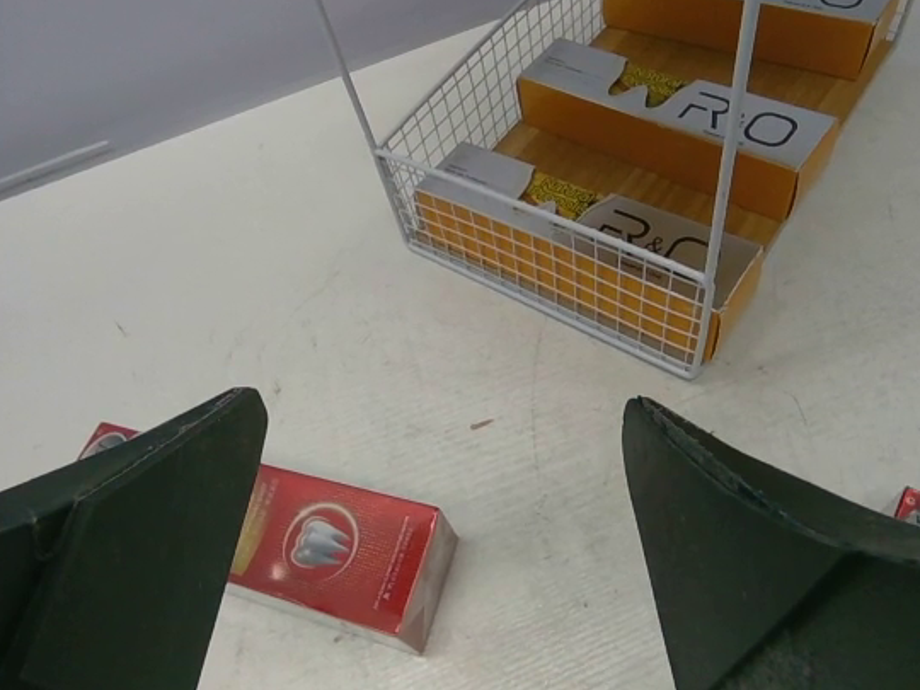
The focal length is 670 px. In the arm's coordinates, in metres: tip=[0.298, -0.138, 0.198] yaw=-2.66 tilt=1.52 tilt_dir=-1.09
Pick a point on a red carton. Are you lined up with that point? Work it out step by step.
Red carton: pixel (355, 559)
Spot straight below the gripper: (525, 617)
Gap right in the picture ≈ -0.068 m
Gap up in the picture ≈ 0.015 m
Picture right, in the arm's axes = (cos(yaw), sin(yaw)) = (cos(-2.66), sin(-2.66)) = (-0.886, -0.463)
Picture up, in the arm's axes = (-sin(yaw), cos(yaw)) = (0.463, -0.886)
Move = gap right · picture right + gap up · picture up = -0.068 · (-0.886, -0.463) + 0.015 · (0.463, -0.886) = (0.067, 0.018) m
New position = tip + move = (0.298, -0.138) + (0.067, 0.018) = (0.365, -0.120) m
Distance to move = √(0.067² + 0.018²) = 0.069 m
Lined up (within 0.02 m)? 0.069 ≥ 0.02, so no
